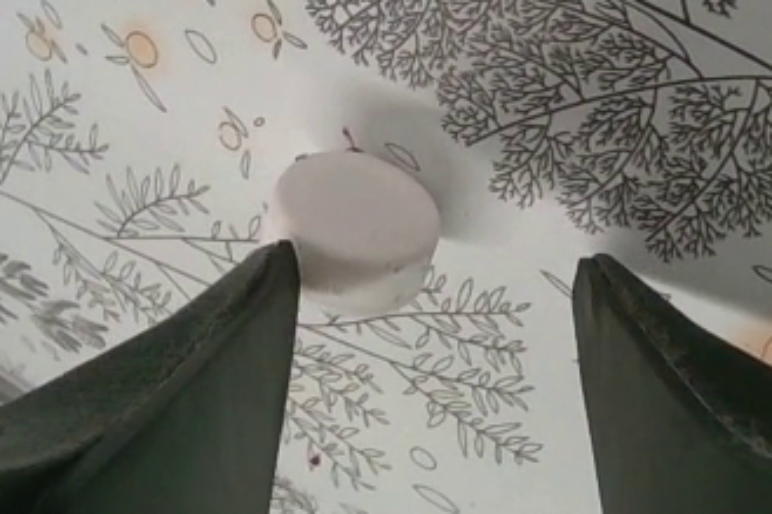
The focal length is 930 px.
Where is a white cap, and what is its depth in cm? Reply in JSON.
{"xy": [357, 231], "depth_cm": 16.0}
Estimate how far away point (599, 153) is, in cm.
14.8
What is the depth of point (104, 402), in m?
0.084
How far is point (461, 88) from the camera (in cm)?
15.6
